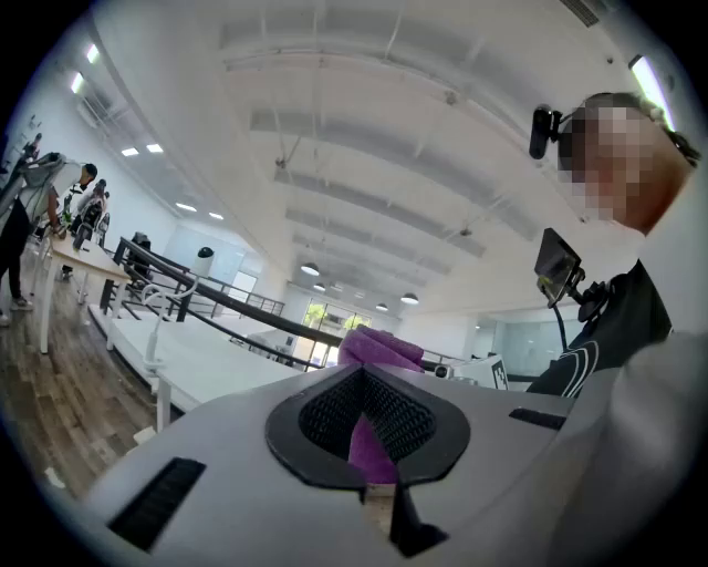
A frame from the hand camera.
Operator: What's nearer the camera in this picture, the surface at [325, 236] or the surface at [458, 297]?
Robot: The surface at [458, 297] is in front.
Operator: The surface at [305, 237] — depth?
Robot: I'd estimate 19.7 feet.
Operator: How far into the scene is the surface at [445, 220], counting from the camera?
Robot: Looks like 11.5 feet.
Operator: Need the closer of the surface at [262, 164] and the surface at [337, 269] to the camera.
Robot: The surface at [262, 164], it seems.
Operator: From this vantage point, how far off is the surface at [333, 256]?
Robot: 21.5 feet.
